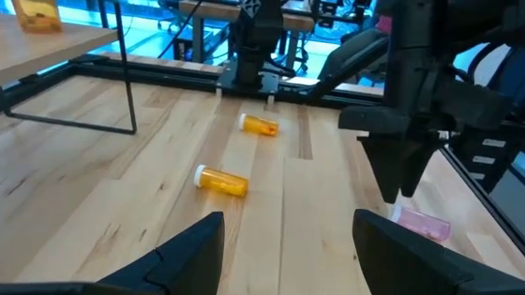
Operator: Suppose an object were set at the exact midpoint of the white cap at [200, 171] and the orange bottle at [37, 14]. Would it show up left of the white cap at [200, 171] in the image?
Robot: Yes.
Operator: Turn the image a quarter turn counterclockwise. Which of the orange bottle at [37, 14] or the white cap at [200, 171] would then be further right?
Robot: The white cap.
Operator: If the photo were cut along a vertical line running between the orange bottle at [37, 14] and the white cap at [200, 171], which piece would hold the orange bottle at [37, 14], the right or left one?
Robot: Left.
